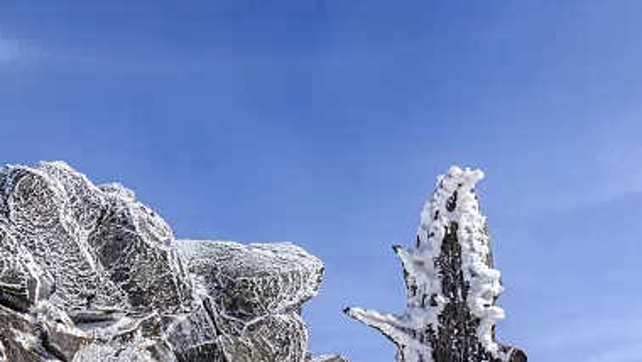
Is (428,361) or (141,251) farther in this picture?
(141,251)

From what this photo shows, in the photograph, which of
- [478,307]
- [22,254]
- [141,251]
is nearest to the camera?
[478,307]

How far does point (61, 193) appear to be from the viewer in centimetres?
1800

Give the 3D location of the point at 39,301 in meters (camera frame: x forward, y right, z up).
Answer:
(14.95, -5.16, -2.22)

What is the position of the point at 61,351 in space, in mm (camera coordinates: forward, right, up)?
(12989, -4132, -2709)

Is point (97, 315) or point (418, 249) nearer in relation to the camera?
point (418, 249)

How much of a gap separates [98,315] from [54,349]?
3.71 meters

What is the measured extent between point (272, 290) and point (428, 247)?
46.4 ft

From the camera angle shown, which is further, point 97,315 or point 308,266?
point 308,266

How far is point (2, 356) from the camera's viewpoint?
11.5m

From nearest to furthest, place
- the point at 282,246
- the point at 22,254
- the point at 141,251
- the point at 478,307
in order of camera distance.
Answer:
the point at 478,307
the point at 22,254
the point at 141,251
the point at 282,246

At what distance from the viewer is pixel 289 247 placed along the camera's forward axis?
22703 millimetres

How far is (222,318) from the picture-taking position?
754 inches

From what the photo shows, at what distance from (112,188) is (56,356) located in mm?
8129

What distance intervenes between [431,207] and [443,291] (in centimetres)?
66

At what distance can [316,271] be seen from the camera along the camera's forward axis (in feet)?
69.9

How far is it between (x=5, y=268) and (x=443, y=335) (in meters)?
10.9

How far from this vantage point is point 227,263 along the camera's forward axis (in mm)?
20671

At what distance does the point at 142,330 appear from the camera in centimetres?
1641

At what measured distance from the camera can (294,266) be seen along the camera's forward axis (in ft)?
68.2

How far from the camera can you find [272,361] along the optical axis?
14779 mm

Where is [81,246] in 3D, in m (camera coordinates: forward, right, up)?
(17.43, -5.08, -1.38)

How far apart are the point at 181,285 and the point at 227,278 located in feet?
6.74
